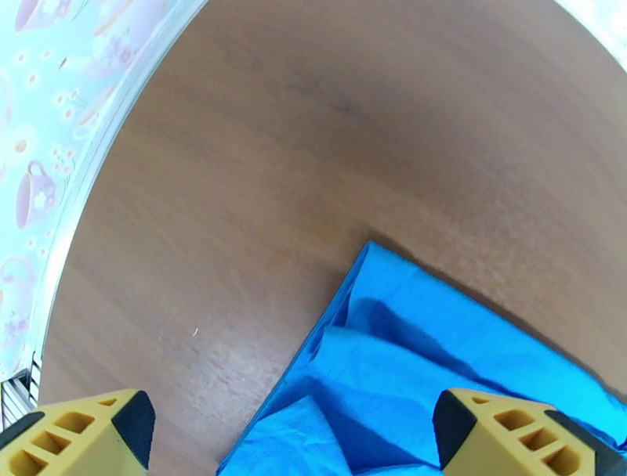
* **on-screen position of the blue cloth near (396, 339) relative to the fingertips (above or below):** above
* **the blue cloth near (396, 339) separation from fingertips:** 0.12 m
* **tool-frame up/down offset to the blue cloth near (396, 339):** 0.05 m down
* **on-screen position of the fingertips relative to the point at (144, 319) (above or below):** below
